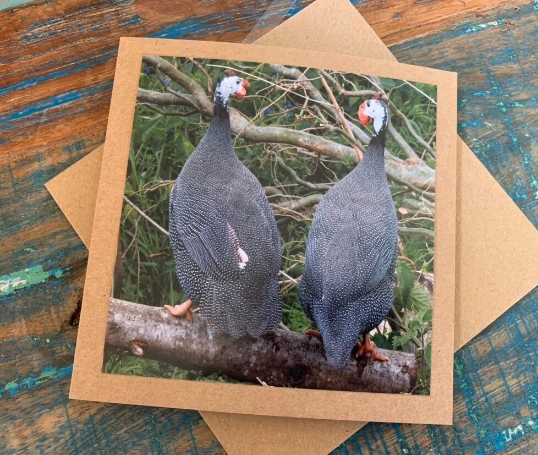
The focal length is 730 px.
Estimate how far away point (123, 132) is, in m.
0.310
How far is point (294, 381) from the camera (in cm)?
29.5
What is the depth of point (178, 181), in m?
0.304
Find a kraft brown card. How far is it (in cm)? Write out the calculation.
Position in the image: (254, 239)
Opposite edges: (136, 38), (391, 420)
Apparent span = sqrt((391 - 136)^2 + (420 - 38)^2) = 459 px
Actual span ≈ 19.0 cm
Distance from the camera = focal length * actual span / apparent span = 730 * 19.0 / 459 = 30.2 cm
